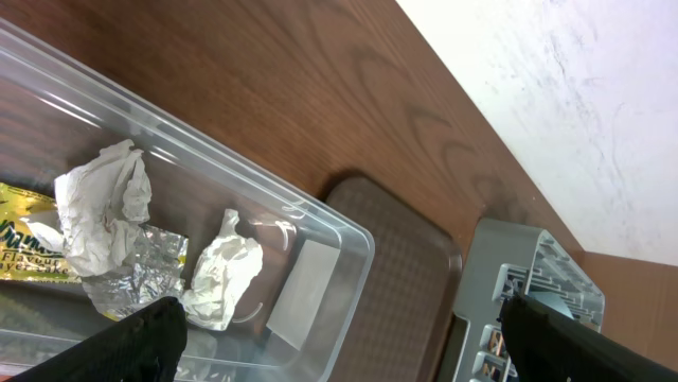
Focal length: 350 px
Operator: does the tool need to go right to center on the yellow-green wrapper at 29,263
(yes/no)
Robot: no
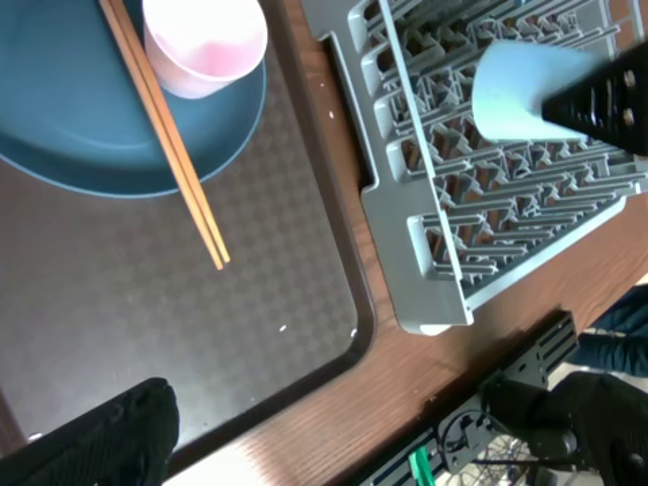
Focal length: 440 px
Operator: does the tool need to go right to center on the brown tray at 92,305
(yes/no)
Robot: no
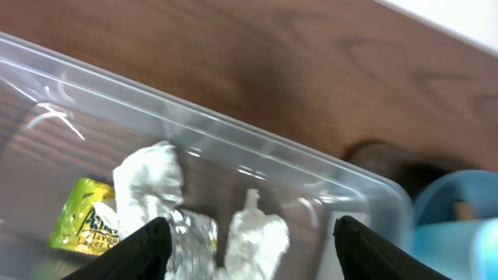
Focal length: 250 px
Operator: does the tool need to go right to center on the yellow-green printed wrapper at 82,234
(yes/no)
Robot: no
